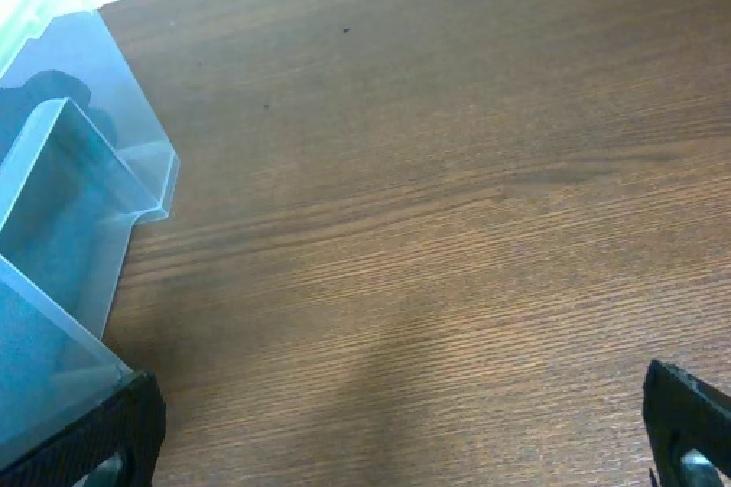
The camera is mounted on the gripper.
L/R of the container at pixel 57,227 w.r.t. gripper = left
end effector approach offset of the container at pixel 57,227 (cm) = 13.7
